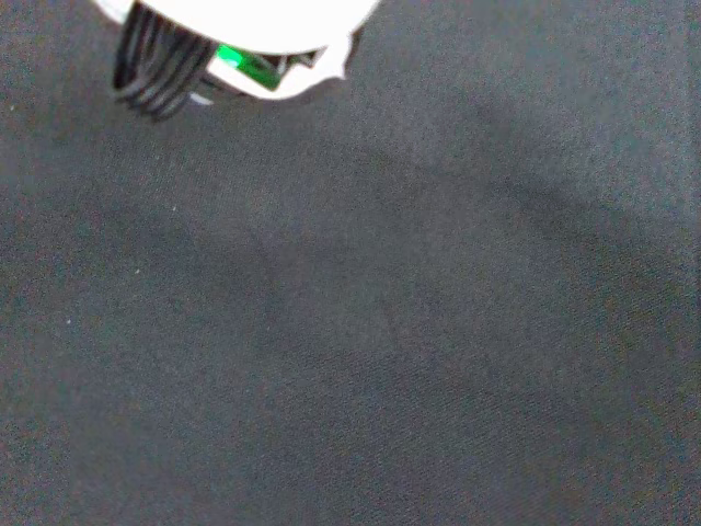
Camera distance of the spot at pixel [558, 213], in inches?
7.7
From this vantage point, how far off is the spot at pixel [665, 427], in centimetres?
17.8
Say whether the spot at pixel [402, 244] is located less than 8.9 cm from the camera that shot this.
No
